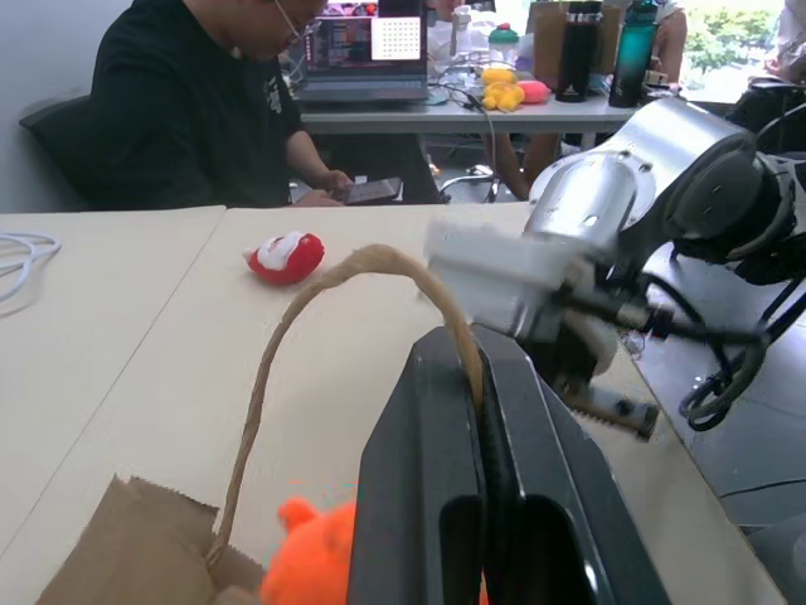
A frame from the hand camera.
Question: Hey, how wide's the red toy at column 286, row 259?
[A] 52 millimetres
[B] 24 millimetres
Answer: A

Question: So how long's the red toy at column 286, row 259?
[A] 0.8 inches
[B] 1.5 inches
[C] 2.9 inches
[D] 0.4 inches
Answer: C

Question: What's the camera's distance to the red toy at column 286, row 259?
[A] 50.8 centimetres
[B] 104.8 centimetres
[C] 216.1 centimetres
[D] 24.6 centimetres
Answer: A

